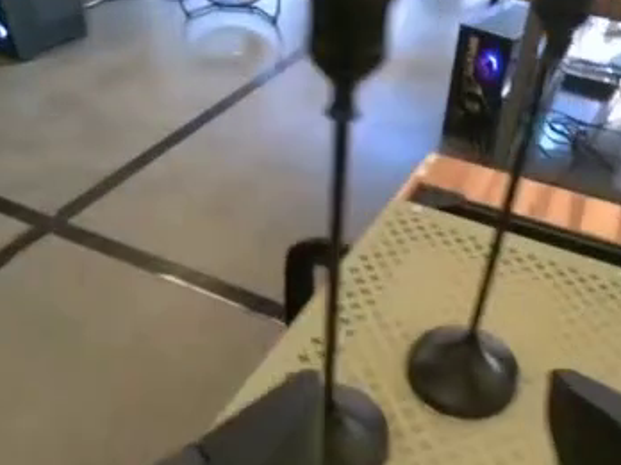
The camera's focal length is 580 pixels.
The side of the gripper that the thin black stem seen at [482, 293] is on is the right.
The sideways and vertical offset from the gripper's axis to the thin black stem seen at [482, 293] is 4 cm right and 5 cm down.
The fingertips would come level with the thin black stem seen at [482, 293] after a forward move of 20 cm.
